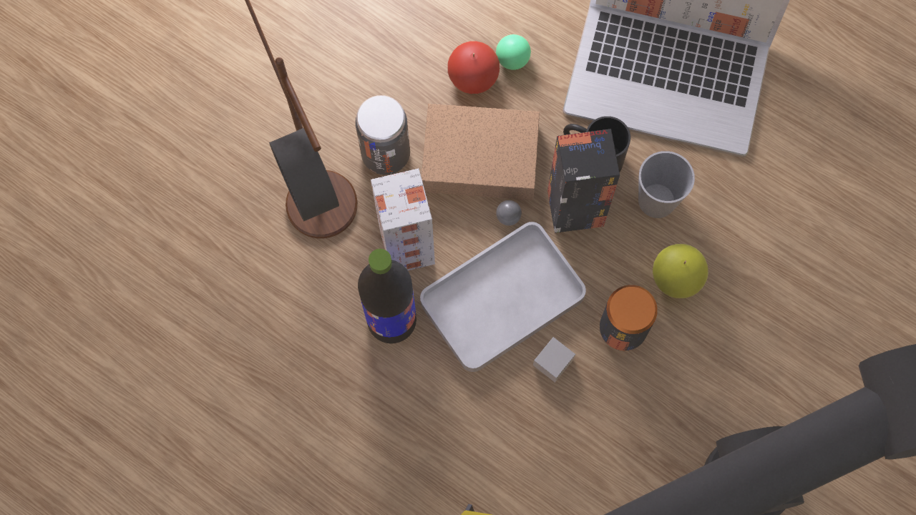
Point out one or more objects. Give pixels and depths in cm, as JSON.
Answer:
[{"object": "jar", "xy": [383, 134], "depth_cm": 192.3}, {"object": "block", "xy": [554, 359], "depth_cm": 193.0}]

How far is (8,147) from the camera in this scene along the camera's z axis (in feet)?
6.80

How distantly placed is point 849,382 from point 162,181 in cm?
111.1

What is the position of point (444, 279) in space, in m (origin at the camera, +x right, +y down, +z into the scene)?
(-0.021, 0.033, 1.976)

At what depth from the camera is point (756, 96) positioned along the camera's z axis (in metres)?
2.08

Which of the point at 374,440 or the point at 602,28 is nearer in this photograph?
the point at 374,440

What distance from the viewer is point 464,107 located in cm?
203.7

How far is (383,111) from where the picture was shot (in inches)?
76.20

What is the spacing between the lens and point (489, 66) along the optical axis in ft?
6.69

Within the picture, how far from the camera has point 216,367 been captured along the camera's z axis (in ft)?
6.43

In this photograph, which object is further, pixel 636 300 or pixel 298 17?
pixel 298 17

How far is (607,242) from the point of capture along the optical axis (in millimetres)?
2020

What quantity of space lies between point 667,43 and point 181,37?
80.0cm

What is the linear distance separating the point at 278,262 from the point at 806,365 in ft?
2.71

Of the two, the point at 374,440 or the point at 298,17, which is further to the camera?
the point at 298,17

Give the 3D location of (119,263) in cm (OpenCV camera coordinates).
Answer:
(-52.7, 0.9, 201.2)

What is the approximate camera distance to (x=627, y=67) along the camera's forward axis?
209.9 cm

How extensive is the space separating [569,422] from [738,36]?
697mm
